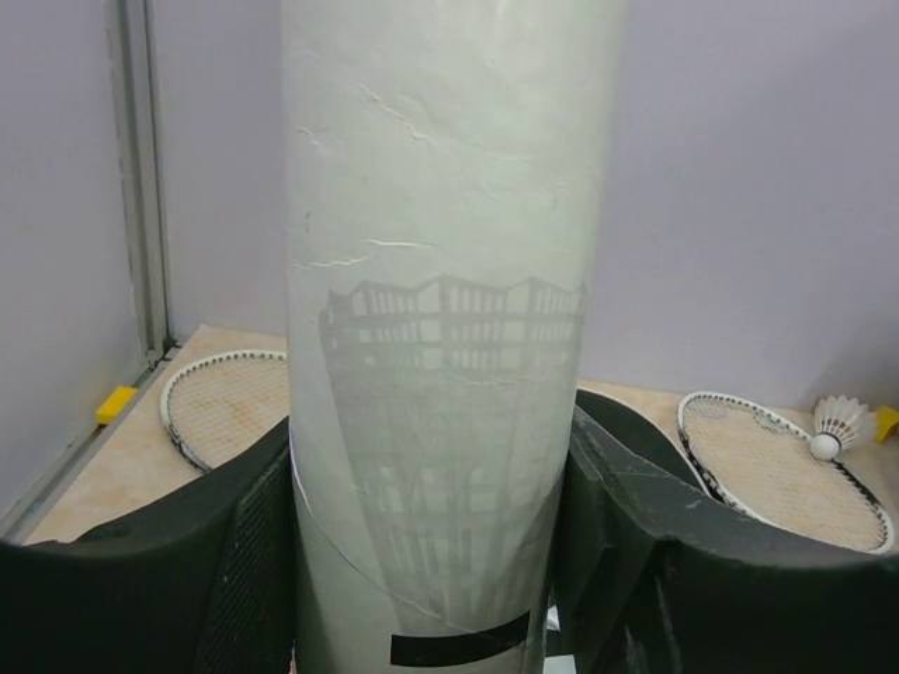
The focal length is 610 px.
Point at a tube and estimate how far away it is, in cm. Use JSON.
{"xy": [434, 280], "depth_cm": 8.2}
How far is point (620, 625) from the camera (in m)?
0.077
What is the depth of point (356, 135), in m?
0.081
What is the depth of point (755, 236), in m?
0.652
